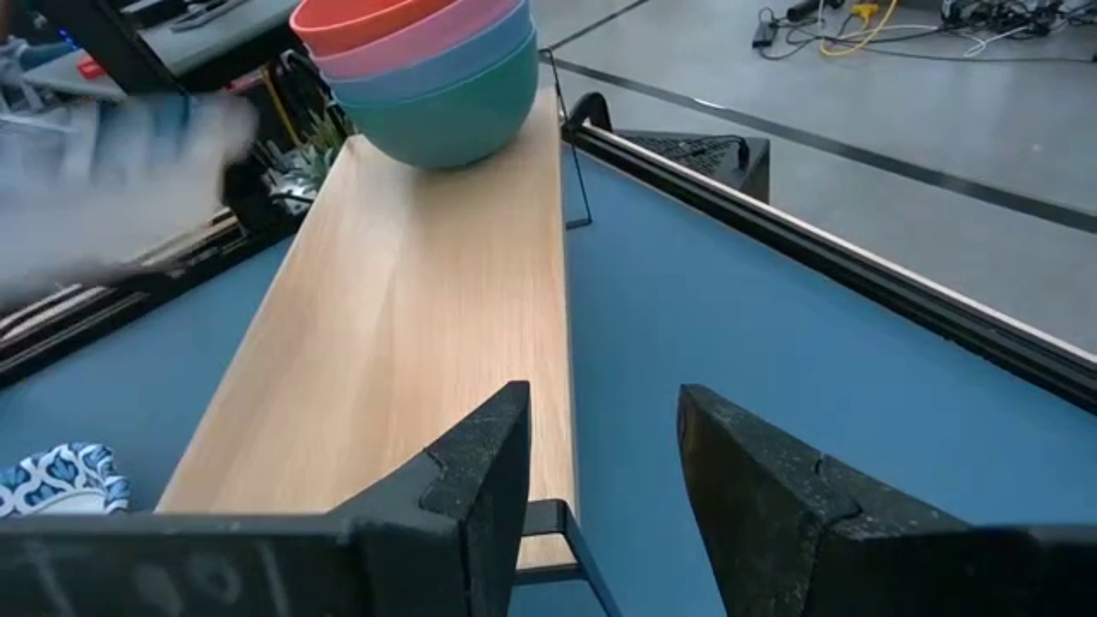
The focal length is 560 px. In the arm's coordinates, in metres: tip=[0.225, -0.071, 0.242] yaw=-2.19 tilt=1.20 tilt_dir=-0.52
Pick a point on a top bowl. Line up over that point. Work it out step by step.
Top bowl: at (355, 26)
Going straight down, the gripper lands: below the picture
Offset right in the picture ≈ -0.122 m
Offset up in the picture ≈ 0.278 m
Picture right, in the arm's axes = (cos(yaw), sin(yaw)) = (cos(-2.19), sin(-2.19)) = (-0.580, -0.814)
Picture up, in the arm's axes = (-sin(yaw), cos(yaw)) = (0.814, -0.580)
Move = offset right × picture right + offset up × picture up = -0.122 × (-0.580, -0.814) + 0.278 × (0.814, -0.580) = (0.297, -0.062) m
Target = tip + move = (0.225, -0.071) + (0.297, -0.062) = (0.522, -0.133) m
Distance to move = √(0.297² + (-0.062)²) = 0.303 m
Lined up already (within 0.02 m)? 0.303 ≥ 0.02, so no
